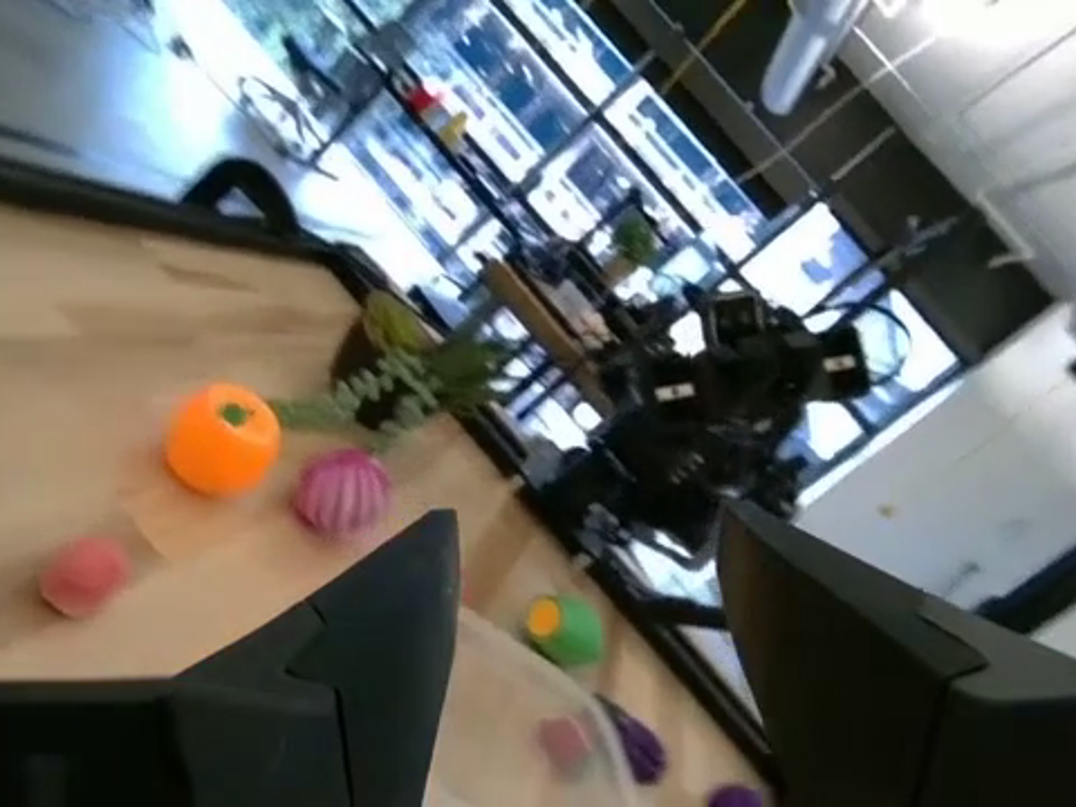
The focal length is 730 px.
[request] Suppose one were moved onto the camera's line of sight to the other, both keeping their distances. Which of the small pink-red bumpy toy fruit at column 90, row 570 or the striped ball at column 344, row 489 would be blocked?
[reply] the striped ball
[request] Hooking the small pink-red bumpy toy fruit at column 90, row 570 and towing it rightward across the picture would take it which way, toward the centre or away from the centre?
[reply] toward the centre
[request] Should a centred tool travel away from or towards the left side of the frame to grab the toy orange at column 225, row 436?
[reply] towards
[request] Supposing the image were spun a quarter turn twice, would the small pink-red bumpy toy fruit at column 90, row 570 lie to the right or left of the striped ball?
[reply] right
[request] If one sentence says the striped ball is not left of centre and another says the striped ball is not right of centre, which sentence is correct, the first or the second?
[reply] the second
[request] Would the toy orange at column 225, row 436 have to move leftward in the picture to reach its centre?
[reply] no
